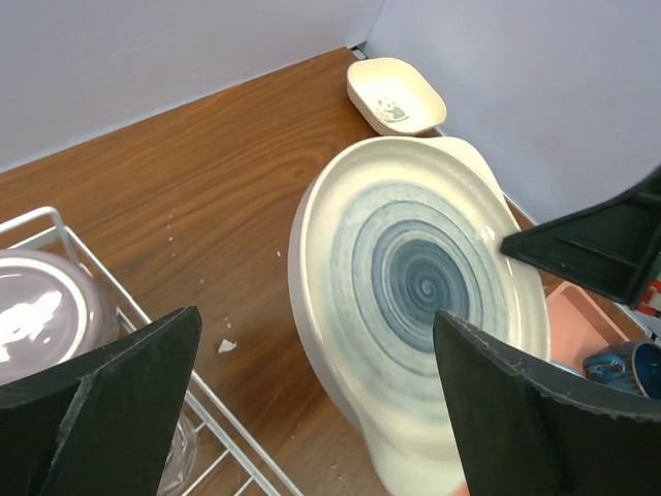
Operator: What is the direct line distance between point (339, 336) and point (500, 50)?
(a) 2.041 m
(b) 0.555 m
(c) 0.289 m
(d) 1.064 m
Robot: b
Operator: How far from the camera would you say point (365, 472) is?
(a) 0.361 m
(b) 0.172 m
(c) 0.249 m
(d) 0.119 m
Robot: a
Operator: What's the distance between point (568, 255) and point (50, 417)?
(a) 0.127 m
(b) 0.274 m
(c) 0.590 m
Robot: b
